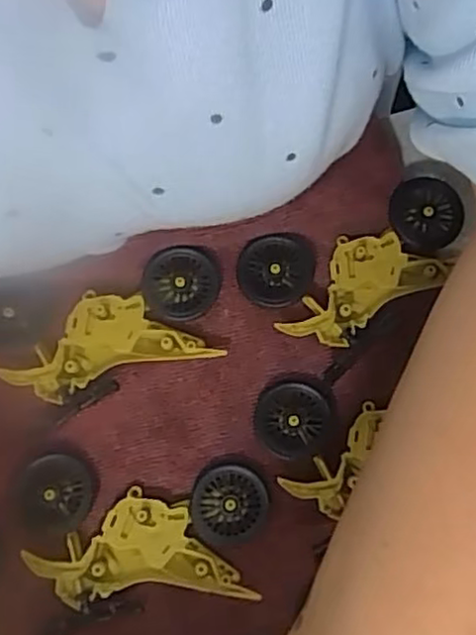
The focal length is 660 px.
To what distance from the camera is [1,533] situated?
12.97 inches

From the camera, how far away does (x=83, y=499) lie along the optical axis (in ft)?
1.067

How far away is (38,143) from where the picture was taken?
0.243m

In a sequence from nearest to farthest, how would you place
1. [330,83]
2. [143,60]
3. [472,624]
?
1. [472,624]
2. [143,60]
3. [330,83]

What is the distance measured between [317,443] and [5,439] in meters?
0.152

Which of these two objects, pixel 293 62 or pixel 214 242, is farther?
pixel 214 242

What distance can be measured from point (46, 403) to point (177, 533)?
8.9 cm

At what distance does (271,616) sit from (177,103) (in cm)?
23.4

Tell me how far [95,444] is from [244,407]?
0.247 feet

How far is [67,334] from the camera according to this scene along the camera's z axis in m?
0.334

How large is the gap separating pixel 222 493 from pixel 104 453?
0.061 metres

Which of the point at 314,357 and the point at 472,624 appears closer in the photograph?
the point at 472,624

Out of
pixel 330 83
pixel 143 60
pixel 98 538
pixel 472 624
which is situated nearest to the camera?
pixel 472 624

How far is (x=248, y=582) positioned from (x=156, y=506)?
56 millimetres

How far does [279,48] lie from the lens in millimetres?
231

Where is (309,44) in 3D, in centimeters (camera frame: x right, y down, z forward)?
(2.6, -9.9, 23.3)

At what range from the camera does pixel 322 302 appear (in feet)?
1.085

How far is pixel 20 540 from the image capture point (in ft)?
1.076

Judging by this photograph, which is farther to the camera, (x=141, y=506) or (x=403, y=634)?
(x=141, y=506)

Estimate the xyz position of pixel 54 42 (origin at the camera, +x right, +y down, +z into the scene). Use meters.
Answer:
(-0.060, -0.090, 0.215)

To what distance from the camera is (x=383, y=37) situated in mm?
271

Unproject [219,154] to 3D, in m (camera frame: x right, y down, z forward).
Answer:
(-0.008, -0.066, 0.263)

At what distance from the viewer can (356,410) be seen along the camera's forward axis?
32.9 centimetres
